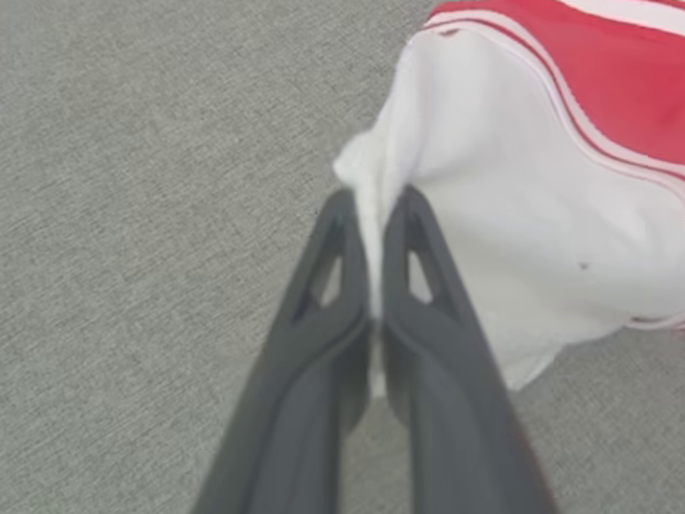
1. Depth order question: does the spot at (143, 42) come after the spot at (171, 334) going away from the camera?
Yep.
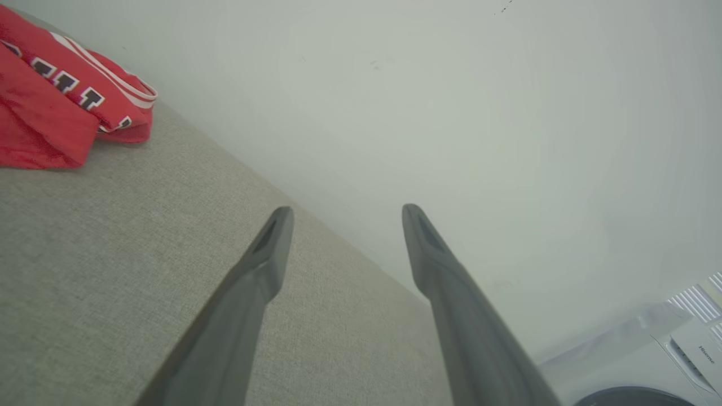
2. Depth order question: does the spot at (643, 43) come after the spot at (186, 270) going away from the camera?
Yep.
